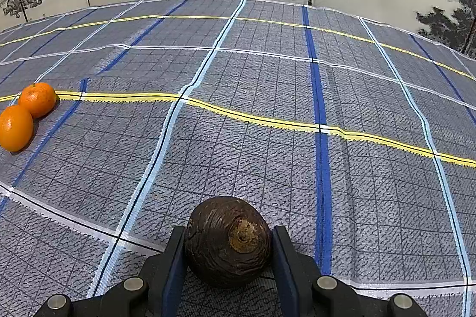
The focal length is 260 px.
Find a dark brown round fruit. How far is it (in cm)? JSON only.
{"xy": [226, 236], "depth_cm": 9.8}
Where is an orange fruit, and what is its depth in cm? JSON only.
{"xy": [15, 122], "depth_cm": 15.5}
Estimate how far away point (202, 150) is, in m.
0.16
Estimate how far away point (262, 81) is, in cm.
21.5
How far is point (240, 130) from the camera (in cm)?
17.4
